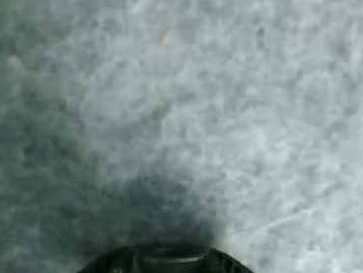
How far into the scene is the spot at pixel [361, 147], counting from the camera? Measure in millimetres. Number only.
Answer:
109
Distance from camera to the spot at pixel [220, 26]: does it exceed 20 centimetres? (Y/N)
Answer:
N
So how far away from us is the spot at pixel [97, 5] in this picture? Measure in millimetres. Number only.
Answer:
105
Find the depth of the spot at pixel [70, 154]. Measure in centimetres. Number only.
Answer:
11
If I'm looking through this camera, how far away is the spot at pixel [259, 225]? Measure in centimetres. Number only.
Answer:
11
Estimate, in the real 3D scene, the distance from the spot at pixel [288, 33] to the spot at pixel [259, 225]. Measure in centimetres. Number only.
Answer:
5
